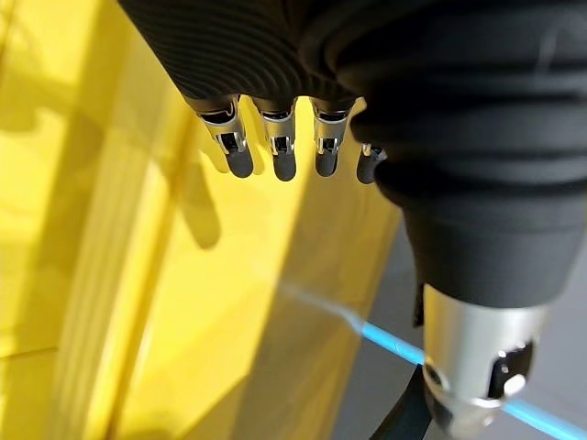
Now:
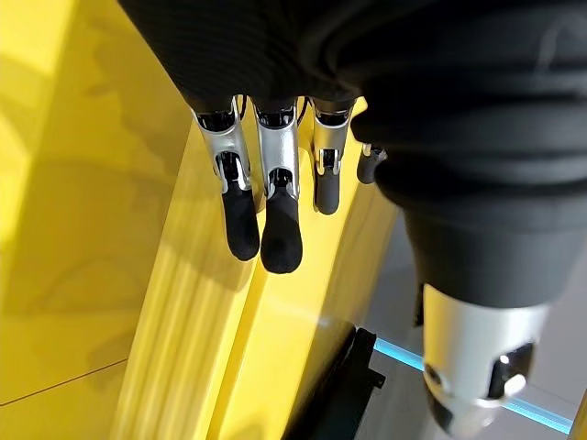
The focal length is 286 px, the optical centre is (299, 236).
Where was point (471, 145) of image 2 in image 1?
on the gripper
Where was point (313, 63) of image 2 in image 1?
on the gripper
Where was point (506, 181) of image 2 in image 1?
on the gripper
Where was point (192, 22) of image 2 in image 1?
on the gripper
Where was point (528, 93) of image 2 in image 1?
on the gripper
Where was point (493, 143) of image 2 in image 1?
on the gripper
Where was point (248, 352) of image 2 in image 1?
[161, 268]
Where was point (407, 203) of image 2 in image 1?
on the gripper
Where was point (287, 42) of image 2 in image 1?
on the gripper
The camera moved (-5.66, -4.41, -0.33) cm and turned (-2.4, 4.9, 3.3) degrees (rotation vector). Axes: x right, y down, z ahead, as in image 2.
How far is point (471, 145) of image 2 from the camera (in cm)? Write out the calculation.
Match in image 1: it moves with the camera, so can't triangulate
Estimated depth ≈ 4.7 cm
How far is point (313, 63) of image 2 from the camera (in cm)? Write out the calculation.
Match in image 1: it moves with the camera, so can't triangulate
Estimated depth ≈ 5.9 cm
